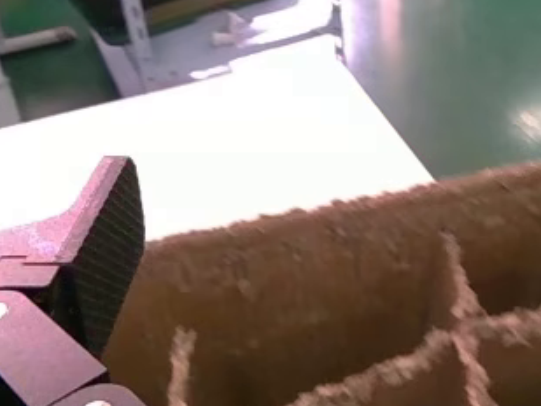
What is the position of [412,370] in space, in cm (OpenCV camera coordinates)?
(8.3, 9.7, 44.8)

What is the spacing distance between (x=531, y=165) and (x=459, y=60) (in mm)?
2161

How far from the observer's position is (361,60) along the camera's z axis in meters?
2.629

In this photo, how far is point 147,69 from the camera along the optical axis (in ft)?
5.786

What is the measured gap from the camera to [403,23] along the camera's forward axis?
2804 millimetres

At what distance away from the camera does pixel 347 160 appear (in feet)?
3.340

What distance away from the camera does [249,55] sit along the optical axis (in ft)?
5.977

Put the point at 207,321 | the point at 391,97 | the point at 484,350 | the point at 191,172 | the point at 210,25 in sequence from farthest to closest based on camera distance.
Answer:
the point at 391,97
the point at 210,25
the point at 191,172
the point at 207,321
the point at 484,350

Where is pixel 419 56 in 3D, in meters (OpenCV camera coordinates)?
(0.526, -0.515, 2.622)

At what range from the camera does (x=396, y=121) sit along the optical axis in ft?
7.703

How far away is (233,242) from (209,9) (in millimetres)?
1528

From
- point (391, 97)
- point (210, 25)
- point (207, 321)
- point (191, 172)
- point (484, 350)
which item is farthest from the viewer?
point (391, 97)

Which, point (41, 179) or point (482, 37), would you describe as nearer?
point (41, 179)

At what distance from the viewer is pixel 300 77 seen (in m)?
1.182

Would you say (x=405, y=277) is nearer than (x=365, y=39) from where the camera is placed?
Yes

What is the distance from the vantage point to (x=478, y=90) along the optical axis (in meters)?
2.429

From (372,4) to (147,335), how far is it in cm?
260.4

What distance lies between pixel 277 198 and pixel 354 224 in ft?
1.533

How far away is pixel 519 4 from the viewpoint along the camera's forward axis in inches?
111.61

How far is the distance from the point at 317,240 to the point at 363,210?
0.037 m

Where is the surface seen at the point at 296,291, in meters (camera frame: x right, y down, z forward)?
(0.019, 0.060, 0.536)

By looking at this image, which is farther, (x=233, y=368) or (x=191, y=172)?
(x=191, y=172)

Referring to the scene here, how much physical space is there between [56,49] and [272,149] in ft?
6.231
